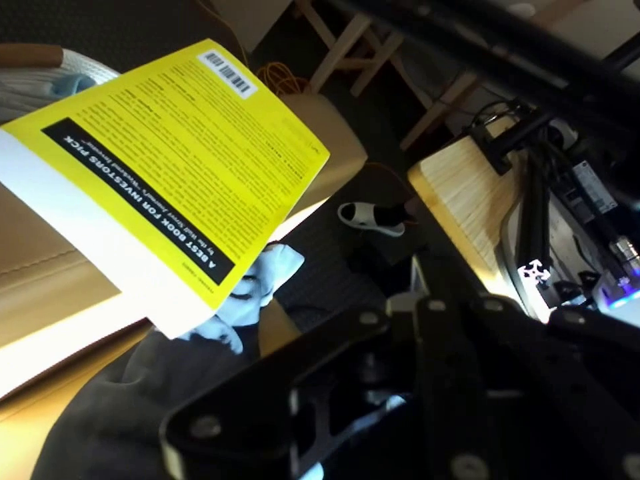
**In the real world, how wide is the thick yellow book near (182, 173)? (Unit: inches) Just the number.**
5.4

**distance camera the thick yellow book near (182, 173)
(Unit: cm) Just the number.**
29.8

